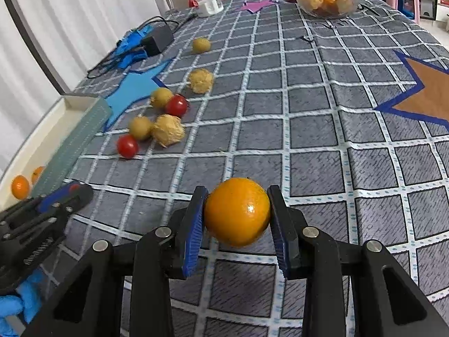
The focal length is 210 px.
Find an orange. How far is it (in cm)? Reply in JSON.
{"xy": [238, 206], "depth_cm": 9.3}
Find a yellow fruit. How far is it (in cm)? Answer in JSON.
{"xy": [161, 96], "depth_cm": 22.3}
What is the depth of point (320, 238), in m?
0.07
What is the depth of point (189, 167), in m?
0.17
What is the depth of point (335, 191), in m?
0.13
